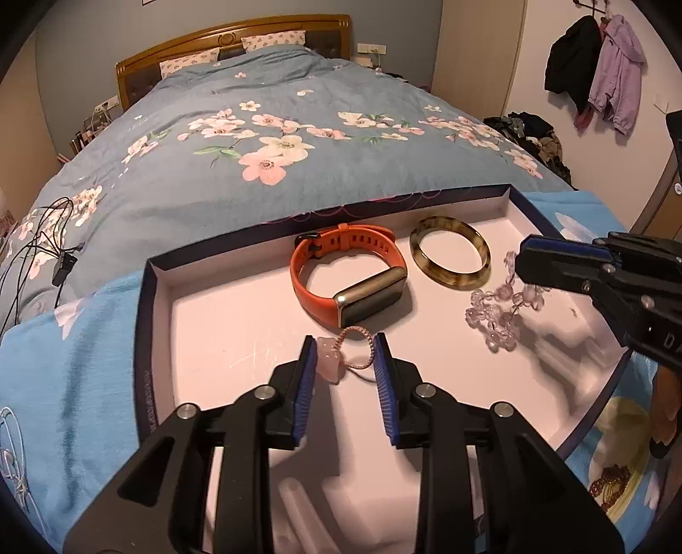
the rose charm at column 341, row 358 vs point column 417, row 140 closest ... rose charm at column 341, row 358
Euclidean distance the rose charm at column 341, row 358 to the white tray at column 222, row 324 (centimetres) ... 7
deeper object, the orange smartwatch at column 348, row 273 vs point column 410, row 149 ... point column 410, row 149
which farther the white tray at column 222, row 324 vs point column 347, row 228 ... point column 347, row 228
point column 211, row 424 z distance from camera (centimetres) ... 7
estimated depth of point column 230, row 220 (centimetres) ... 30
distance between point column 211, row 424 and point column 541, row 270 (centimetres) ... 15
point column 557, row 337 z-depth (centimetres) ... 14
